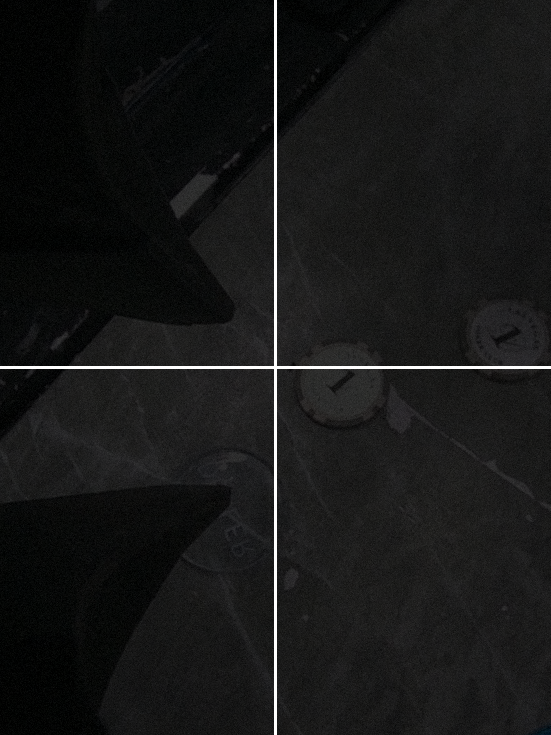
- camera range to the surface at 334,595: 8.9 inches
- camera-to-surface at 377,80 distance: 12.5 inches
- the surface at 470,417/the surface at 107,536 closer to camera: the surface at 107,536
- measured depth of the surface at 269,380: 10.3 inches
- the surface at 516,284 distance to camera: 10.6 inches
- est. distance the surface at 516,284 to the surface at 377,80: 5.2 inches
